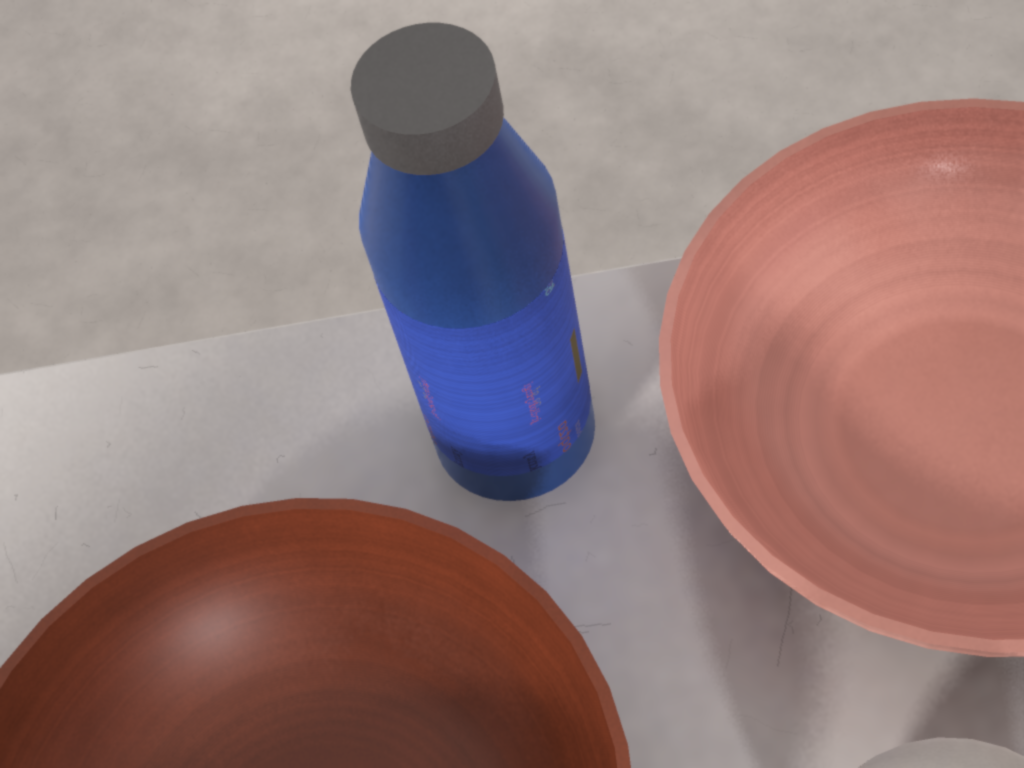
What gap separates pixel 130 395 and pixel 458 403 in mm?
126

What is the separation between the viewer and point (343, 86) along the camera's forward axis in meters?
1.524

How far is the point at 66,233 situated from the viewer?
4.841ft

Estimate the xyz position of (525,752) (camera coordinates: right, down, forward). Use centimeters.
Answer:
(0.3, 8.9, 39.0)

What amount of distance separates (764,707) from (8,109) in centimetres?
133.1

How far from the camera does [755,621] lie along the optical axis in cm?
41.6

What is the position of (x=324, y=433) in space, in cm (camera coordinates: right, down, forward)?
(-5.4, 1.4, 46.2)

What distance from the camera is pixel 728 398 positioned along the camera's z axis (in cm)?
43.1

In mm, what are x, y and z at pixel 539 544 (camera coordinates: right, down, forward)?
(7, 43, 435)

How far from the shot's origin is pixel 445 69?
330mm

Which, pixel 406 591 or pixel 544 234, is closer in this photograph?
pixel 544 234

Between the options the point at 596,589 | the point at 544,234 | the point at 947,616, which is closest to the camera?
the point at 544,234

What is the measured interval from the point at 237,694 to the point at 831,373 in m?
0.181

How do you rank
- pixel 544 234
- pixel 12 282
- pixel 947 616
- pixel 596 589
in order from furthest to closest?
pixel 12 282
pixel 596 589
pixel 947 616
pixel 544 234

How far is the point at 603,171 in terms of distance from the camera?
143.2 centimetres

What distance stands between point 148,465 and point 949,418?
0.224 metres

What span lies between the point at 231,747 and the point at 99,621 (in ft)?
0.156

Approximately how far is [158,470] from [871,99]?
3.593 ft

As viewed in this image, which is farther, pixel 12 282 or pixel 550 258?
pixel 12 282

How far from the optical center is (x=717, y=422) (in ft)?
1.391

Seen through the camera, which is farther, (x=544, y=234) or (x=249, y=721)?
(x=249, y=721)

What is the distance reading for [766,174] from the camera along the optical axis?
0.437 m

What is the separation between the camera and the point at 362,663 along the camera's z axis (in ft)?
1.354
